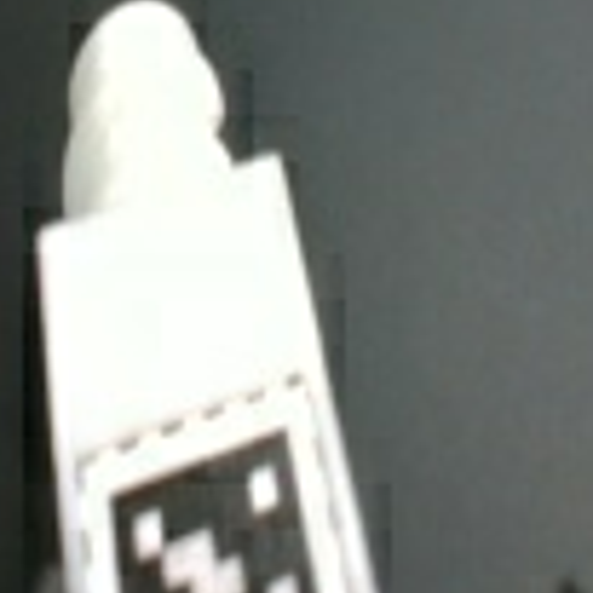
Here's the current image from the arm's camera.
<question>The point at (555,204) — depth? Roughly is fine.</question>
<answer>151 mm</answer>
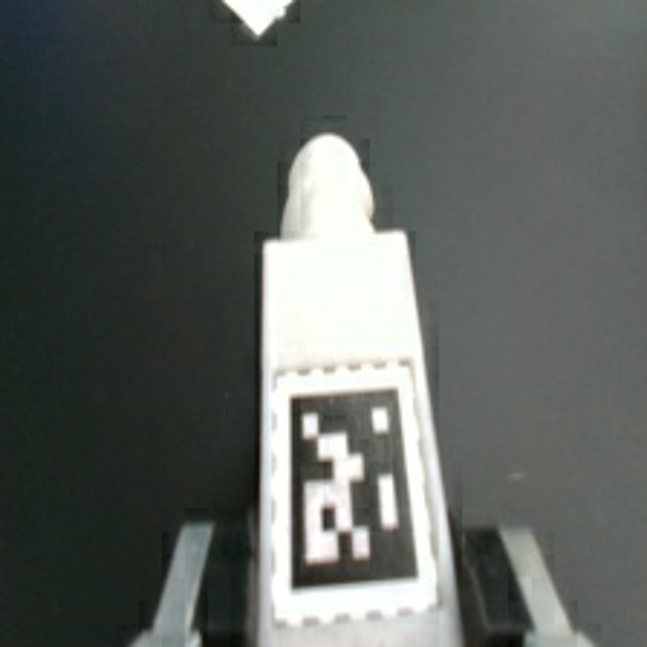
<question>The point at (264,168) — depth? Roughly is fine.</question>
<answer>148 mm</answer>
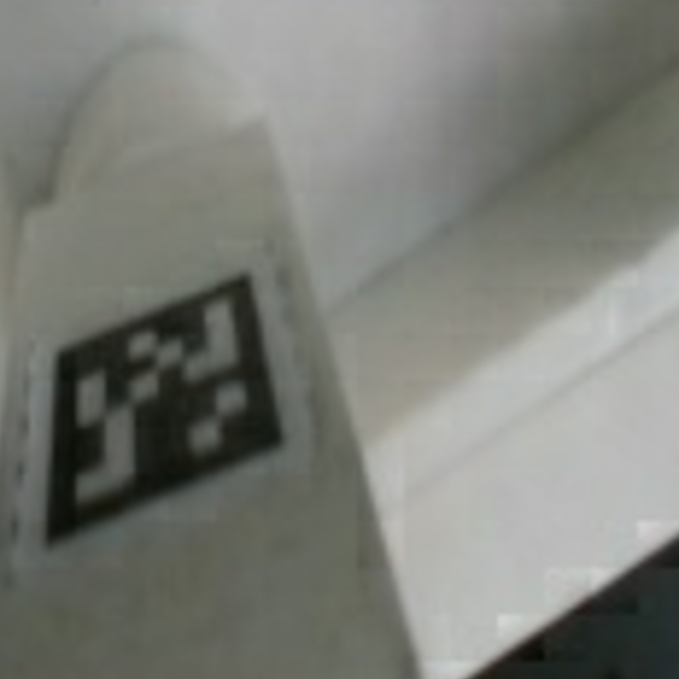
<question>The point at (342,131) — depth? Roughly is fine.</question>
<answer>142 mm</answer>
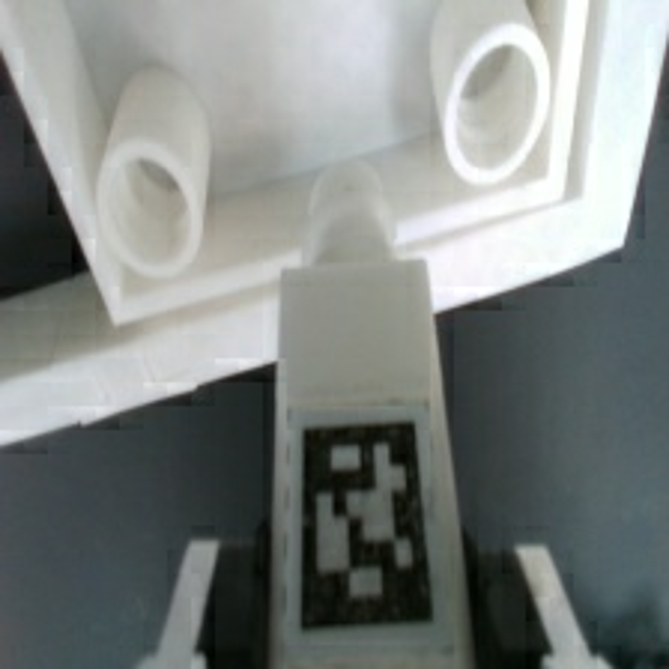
<question>The point at (595,512) — depth? Roughly is fine.</question>
<answer>321 mm</answer>
